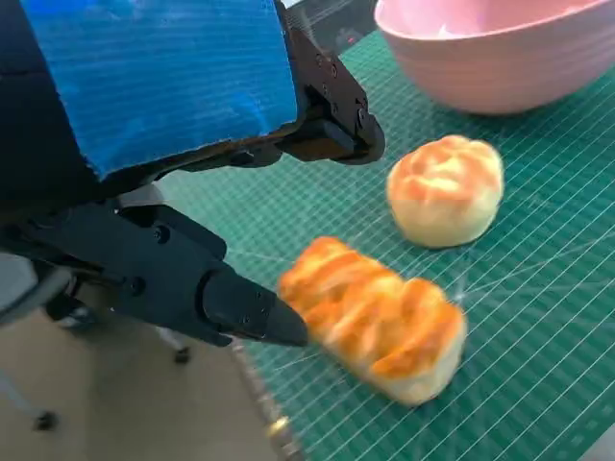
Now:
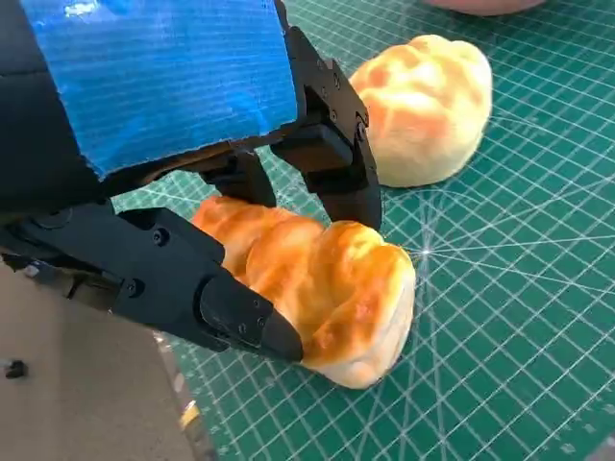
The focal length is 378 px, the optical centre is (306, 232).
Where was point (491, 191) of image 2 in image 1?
[508, 250]
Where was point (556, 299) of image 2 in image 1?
[564, 329]
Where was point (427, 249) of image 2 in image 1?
[461, 294]
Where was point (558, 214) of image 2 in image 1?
[562, 266]
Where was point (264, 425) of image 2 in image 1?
[340, 431]
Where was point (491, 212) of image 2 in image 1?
[509, 266]
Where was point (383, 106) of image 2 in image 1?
[422, 188]
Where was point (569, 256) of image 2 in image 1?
[572, 298]
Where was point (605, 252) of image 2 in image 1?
[598, 293]
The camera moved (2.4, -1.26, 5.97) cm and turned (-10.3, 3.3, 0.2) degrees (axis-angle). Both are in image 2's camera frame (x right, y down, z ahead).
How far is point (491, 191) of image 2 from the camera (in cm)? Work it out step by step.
Same point in image 1: (508, 250)
Lens distortion: small
With the camera's turn undone = (508, 250) rotated by (10.3, -3.3, -0.2) degrees = (482, 182)
Parallax in x = 482 - 491 = -9 px, too small to triangulate
Depth by eye ≈ 18.0 cm
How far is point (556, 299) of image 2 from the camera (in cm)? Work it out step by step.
Same point in image 1: (564, 329)
Lens distortion: small
With the camera's turn undone = (564, 329) rotated by (10.3, -3.3, -0.2) degrees = (527, 256)
Parallax in y = 256 - 299 = -43 px
Pixels from centre = 256 - 232 = 24 px
Depth = (focal length · move down - pixels from centre · move ahead) / parallax = (378 · (-1.26) - 24 · 5.97) / (-43) = (-476.28 - 143.28) / (-43) = -619.56 / (-43) = 14.4 cm
